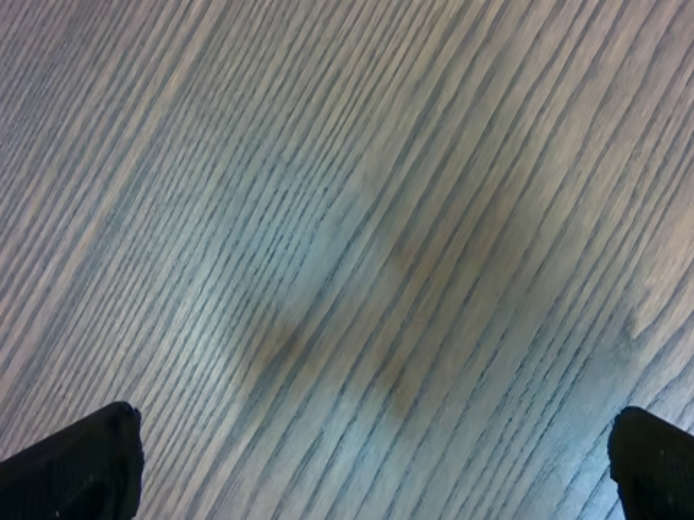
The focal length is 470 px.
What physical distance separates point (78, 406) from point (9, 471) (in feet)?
0.50

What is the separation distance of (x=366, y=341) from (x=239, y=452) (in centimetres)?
7.0

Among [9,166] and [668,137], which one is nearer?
[668,137]

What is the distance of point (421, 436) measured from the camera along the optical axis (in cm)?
19.1

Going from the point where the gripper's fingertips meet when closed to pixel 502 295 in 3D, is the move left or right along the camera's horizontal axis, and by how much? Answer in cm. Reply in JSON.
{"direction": "right", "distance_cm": 5.7}

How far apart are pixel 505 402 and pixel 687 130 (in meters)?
0.14

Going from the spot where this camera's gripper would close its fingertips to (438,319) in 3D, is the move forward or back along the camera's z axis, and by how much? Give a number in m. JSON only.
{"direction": "forward", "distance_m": 0.097}

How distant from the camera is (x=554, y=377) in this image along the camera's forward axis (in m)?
0.19

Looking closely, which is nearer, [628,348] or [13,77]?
[628,348]

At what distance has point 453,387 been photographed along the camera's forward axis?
0.19 meters

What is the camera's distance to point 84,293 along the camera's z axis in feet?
0.67

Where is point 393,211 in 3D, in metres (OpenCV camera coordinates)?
(0.020, -0.020, 0.193)

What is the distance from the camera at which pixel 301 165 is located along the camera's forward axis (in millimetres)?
196

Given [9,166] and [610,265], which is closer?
[610,265]

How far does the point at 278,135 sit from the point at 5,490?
0.512 ft

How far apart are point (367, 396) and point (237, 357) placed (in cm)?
5.6

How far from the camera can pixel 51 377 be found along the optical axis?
0.672 feet

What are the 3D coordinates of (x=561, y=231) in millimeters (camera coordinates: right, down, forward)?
(89, -12, 187)

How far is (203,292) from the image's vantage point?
0.655 ft

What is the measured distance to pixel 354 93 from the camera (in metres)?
0.20

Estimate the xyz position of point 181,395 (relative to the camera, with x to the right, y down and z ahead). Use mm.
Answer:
(-68, 56, 200)

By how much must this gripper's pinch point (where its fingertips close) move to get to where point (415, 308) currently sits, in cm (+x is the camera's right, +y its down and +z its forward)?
(2.1, -1.5, 9.7)

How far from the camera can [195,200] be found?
0.656 feet

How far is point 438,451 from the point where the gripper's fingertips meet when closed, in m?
0.11

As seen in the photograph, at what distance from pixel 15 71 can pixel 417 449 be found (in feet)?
0.76
